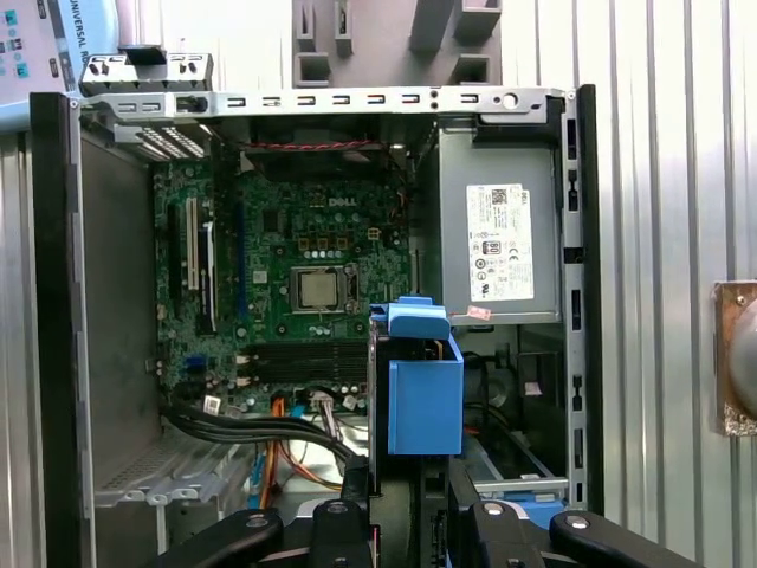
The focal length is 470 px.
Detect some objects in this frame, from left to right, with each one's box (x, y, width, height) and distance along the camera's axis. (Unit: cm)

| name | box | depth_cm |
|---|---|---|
| metal expansion slot bracket | [80, 47, 133, 49] | 33.5 |
| green computer motherboard | [154, 160, 256, 253] | 44.9 |
| rusty metal plate | [714, 280, 43, 157] | 46.8 |

